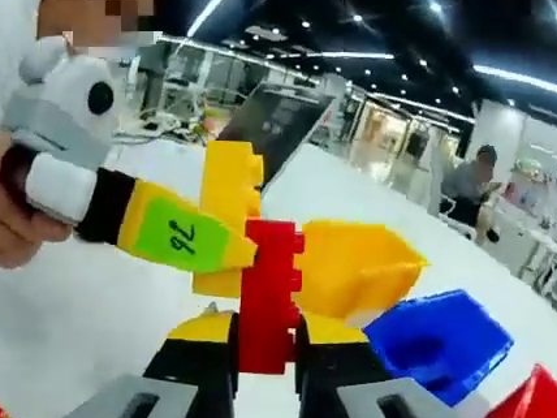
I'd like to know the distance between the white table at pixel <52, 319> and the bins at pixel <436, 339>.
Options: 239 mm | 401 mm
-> 401 mm
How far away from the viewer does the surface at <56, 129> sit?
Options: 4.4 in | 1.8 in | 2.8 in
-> 4.4 in
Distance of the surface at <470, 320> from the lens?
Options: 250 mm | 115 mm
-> 250 mm
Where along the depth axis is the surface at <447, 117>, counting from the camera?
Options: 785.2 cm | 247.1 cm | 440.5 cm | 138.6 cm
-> 440.5 cm
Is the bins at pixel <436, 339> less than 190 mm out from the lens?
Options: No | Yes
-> No
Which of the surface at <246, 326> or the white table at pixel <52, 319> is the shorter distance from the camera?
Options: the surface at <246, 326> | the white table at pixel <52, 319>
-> the surface at <246, 326>
